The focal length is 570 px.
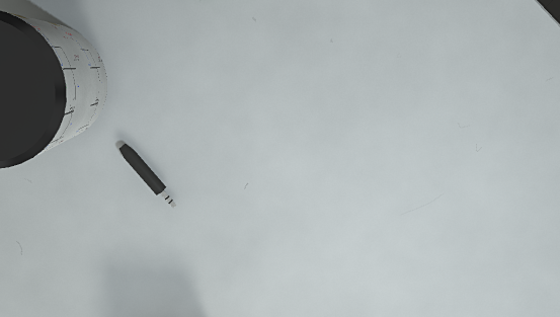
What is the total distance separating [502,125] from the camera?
39.5 centimetres

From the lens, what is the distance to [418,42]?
0.379 m

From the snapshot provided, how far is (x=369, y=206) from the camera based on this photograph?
39.4cm

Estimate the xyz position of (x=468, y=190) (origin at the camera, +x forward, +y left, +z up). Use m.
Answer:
(0.400, -0.127, -0.023)

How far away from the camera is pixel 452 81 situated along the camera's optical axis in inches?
15.20

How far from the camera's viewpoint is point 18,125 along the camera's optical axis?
9.98 inches

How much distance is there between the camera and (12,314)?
0.379m

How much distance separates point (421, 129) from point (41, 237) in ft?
0.877

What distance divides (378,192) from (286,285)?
90 mm

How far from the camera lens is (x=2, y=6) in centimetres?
34.6

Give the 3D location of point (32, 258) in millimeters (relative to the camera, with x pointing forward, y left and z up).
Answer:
(375, 170, -69)

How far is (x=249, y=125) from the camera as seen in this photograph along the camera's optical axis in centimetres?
37.6
